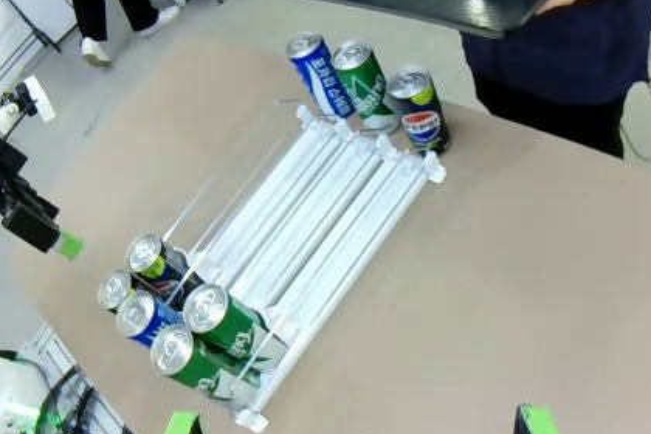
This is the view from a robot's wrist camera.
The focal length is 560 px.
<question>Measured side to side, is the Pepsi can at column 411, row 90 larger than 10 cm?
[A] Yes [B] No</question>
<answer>B</answer>
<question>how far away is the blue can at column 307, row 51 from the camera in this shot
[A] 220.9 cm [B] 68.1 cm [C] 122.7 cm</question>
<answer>B</answer>
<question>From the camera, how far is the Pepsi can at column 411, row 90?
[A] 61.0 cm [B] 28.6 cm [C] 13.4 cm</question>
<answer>A</answer>
